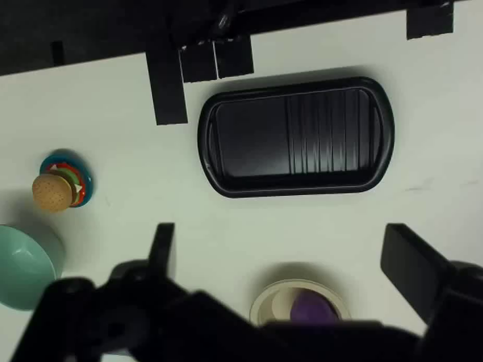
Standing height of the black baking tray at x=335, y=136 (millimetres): 23
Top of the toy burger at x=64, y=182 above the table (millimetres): 75
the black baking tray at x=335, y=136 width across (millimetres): 152
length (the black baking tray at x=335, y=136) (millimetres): 259
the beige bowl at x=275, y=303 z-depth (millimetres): 653
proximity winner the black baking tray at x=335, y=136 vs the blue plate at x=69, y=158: black baking tray
